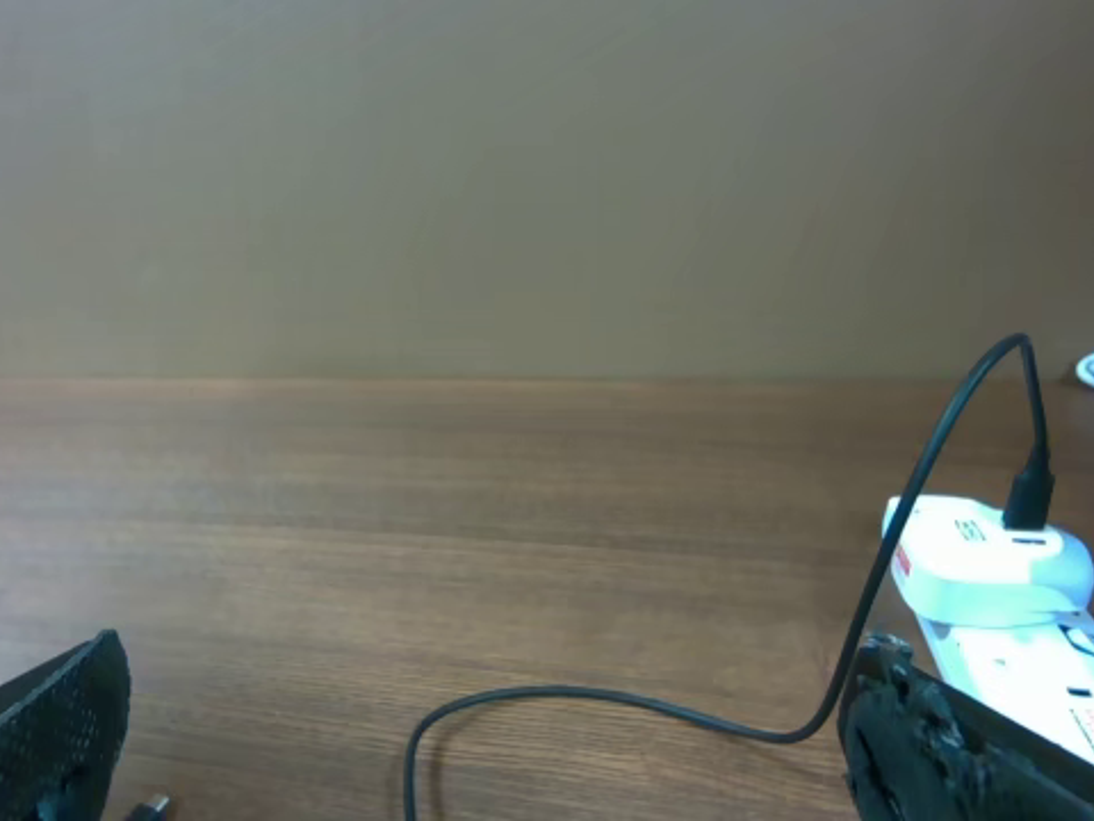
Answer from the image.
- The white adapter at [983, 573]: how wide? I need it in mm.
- Roughly 42 mm.
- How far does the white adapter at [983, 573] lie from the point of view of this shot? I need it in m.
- Roughly 0.30 m.
